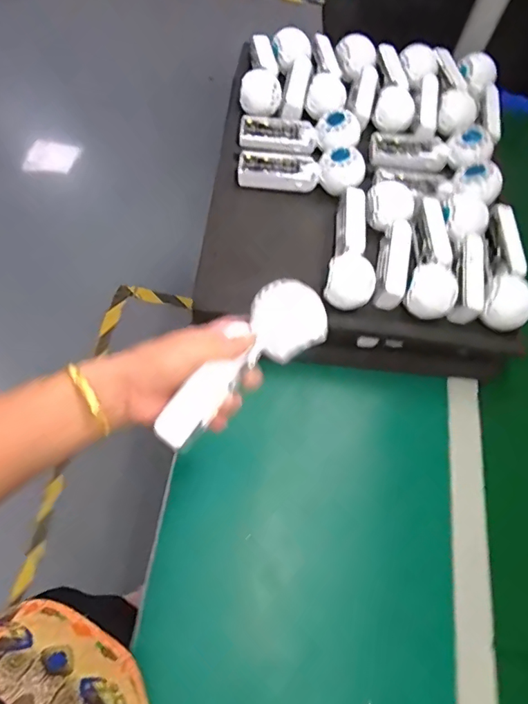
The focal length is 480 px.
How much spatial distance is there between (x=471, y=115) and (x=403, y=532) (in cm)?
61.6

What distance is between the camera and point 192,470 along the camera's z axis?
1.938 ft

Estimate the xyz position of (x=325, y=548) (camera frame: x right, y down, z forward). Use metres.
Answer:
(0.074, 0.234, 0.578)

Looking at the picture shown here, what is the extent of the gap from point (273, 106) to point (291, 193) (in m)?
0.152

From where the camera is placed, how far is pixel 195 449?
0.593 meters

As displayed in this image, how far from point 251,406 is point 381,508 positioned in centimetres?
20.3

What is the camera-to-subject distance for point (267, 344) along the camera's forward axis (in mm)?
399

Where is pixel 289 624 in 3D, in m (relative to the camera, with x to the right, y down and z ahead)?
(0.028, 0.307, 0.546)

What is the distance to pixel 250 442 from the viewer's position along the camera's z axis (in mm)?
608

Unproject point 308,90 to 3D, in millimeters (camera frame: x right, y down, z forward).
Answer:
(68, -397, 734)

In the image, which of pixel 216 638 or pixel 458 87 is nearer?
pixel 216 638

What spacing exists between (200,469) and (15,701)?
284mm

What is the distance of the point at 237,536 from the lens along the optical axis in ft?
1.915

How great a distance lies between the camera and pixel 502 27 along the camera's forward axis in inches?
48.98

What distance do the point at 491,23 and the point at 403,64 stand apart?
21.2cm

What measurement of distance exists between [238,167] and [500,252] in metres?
0.372

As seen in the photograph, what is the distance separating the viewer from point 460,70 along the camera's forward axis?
0.788 meters

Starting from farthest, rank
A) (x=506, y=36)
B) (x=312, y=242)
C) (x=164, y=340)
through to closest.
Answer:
(x=506, y=36)
(x=312, y=242)
(x=164, y=340)

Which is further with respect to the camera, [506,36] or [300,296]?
[506,36]

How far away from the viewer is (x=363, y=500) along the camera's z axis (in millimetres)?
597

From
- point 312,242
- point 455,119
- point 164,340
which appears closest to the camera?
point 164,340

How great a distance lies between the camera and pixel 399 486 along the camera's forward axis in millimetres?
601

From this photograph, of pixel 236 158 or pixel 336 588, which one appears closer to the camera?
pixel 336 588
